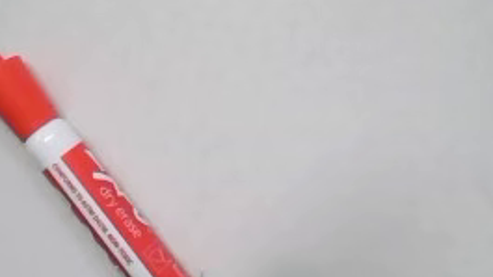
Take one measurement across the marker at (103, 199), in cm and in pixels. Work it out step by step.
Actual size ≈ 1.7 cm
Edge pixels: (79, 218), (120, 186)
Size in the image = √((120 − 79)² + (218 − 186)²) = 52 px
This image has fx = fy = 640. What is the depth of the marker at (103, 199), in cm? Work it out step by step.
Distance from the camera = focal length × actual size ÷ size in the image = 640 × 1.7 ÷ 52 = 20.9 cm
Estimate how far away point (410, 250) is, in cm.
20.7
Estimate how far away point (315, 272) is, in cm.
21.5
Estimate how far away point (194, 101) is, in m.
0.21
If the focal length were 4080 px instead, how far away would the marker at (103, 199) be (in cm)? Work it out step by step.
Distance from the camera = focal length × actual size ÷ size in the image = 4080 × 1.7 ÷ 52 = 133.4 cm
